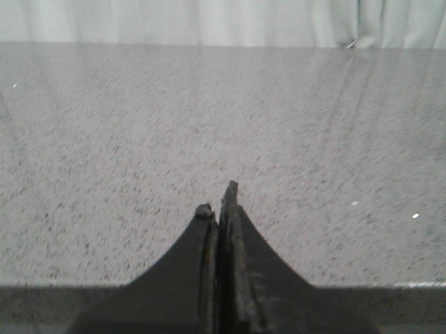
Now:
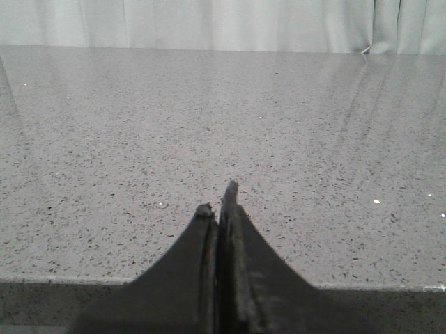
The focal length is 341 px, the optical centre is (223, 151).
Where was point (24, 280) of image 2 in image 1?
[26, 285]
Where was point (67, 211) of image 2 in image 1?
[64, 217]
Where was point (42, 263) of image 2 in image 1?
[42, 268]
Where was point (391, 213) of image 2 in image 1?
[368, 214]
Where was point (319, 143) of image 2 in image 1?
[303, 144]
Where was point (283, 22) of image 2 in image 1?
[271, 18]
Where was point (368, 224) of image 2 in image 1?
[347, 225]
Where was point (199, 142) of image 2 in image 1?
[189, 145]
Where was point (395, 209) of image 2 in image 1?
[372, 210]
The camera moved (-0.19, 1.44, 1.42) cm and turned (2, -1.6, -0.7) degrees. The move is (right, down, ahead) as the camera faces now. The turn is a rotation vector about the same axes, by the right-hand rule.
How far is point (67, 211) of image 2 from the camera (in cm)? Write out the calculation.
In image 1: (64, 217)
Lens distortion: small
With the camera's turn undone = (64, 217) rotated by (-2, 1.6, 0.7) degrees = (73, 227)
Shift in y = 227 - 211 = 16 px
Pixels from centre = 227 - 151 = 76 px
Depth = (focal length × move down - pixels from centre × move ahead) / shift = (341 × 1.44 - 76 × 1.42) / 16 = (491.04 - 107.92) / 16 = 383.12 / 16 = 23.9 cm
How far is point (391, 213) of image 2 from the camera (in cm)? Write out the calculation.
In image 1: (368, 214)
Lens distortion: small
With the camera's turn undone = (368, 214) rotated by (-2, 1.6, 0.7) degrees = (380, 229)
Shift in y = 229 - 213 = 16 px
Pixels from centre = 229 - 151 = 78 px
Depth = (focal length × move down - pixels from centre × move ahead) / shift = (341 × 1.44 - 78 × 1.42) / 16 = (491.04 - 110.76) / 16 = 380.28 / 16 = 23.8 cm
